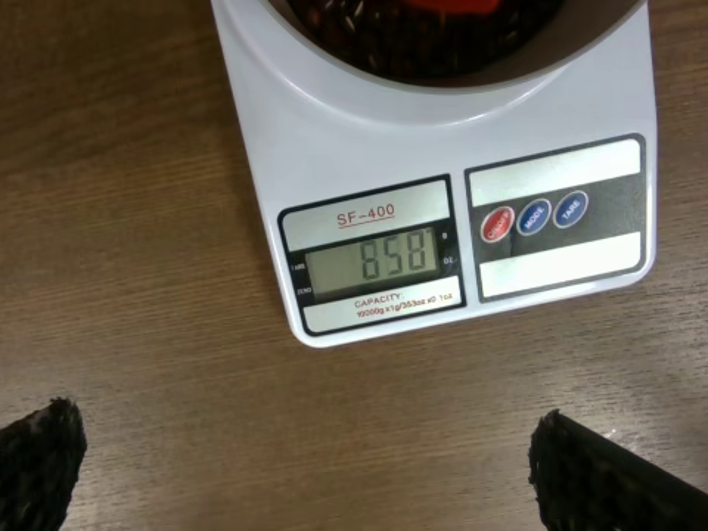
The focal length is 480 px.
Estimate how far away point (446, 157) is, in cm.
18.2
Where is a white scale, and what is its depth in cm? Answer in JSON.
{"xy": [457, 199], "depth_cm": 18.6}
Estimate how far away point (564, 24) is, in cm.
14.3
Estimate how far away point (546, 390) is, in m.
0.221
